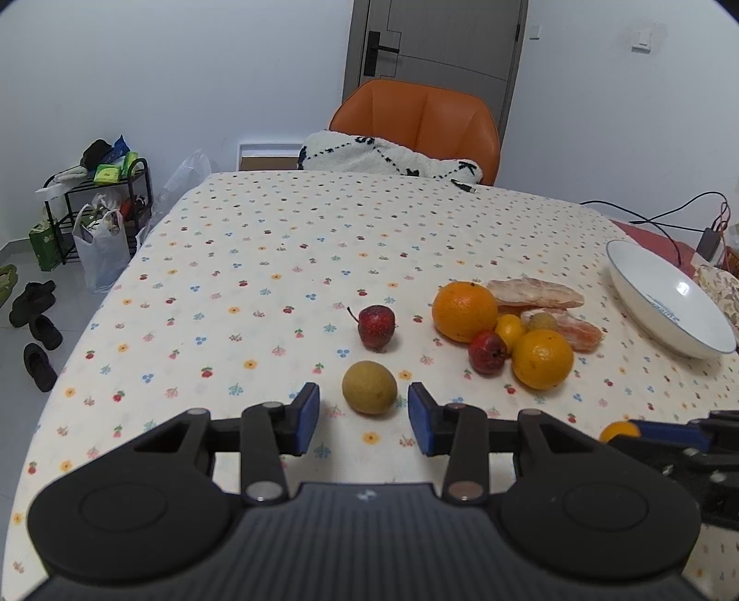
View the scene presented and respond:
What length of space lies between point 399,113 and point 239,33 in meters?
1.04

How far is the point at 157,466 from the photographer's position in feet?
0.20

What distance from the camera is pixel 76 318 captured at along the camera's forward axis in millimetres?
1184

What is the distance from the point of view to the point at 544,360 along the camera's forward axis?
0.597ft

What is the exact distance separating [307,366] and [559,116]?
63.34 inches

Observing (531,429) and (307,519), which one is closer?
(307,519)

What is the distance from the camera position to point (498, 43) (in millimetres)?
1303

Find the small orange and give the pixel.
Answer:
(619, 431)

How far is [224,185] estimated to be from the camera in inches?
16.45

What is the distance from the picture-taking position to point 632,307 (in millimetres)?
266

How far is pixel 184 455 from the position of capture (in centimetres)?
6.9

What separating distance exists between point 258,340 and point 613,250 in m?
0.39

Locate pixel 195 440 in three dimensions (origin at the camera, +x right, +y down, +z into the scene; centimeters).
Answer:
(-4.5, 3.4, 7.7)

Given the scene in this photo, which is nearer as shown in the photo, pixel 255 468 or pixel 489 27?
pixel 255 468

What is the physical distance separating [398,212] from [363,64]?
142.3 cm

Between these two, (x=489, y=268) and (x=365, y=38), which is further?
(x=365, y=38)

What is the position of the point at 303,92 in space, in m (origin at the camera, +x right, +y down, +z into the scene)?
(-0.305, -1.045, 1.404)

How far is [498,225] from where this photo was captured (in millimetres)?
409
